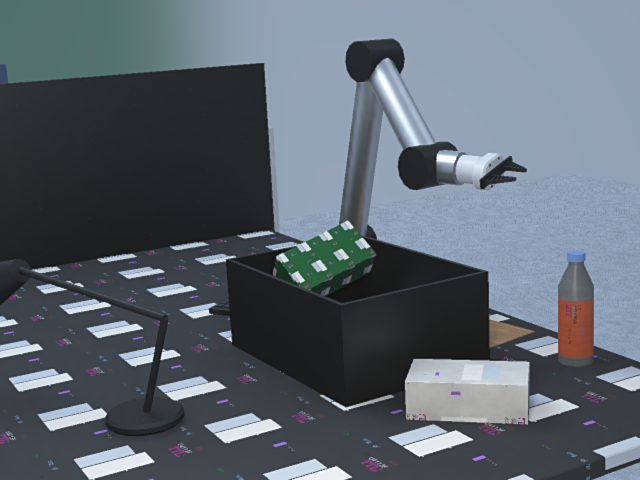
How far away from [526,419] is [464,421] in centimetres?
9.2

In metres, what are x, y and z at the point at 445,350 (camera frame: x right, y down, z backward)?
(0.211, 0.186, -1.710)

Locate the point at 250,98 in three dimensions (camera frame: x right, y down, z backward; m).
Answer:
(-0.195, -0.397, -2.850)

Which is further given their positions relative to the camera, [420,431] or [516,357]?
[516,357]

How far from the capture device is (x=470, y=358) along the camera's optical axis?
5.719 ft

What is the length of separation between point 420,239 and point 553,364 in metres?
4.27

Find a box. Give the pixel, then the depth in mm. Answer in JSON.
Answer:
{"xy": [468, 391], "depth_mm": 1527}

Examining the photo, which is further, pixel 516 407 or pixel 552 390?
pixel 552 390

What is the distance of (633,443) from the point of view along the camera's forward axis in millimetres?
1437

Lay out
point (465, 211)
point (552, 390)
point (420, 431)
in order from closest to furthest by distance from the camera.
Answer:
point (420, 431) < point (552, 390) < point (465, 211)

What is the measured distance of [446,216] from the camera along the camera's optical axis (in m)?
6.62

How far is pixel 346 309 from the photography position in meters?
1.59

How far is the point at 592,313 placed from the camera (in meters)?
1.74

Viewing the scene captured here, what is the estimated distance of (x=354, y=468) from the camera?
1.41 metres

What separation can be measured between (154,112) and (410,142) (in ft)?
3.28

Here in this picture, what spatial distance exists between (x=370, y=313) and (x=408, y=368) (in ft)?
0.43

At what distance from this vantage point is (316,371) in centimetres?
168.3

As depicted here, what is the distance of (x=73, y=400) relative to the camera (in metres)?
1.71
